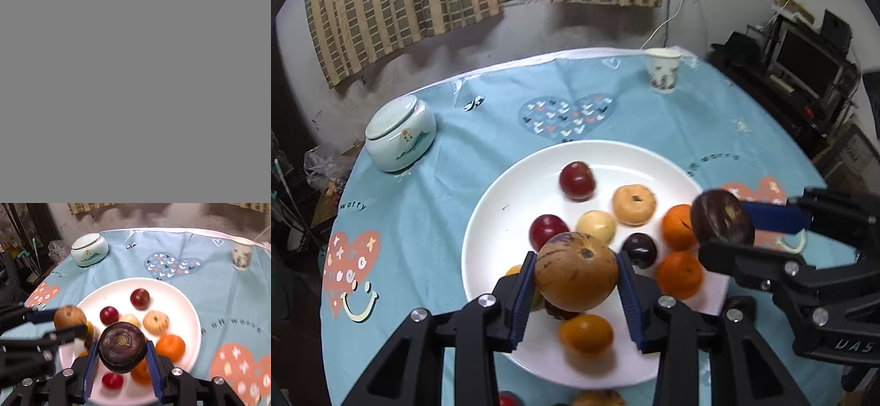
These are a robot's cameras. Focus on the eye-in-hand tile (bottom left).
width of the dark purple fruit at (122, 346), in m? Number only.
Answer:
0.04
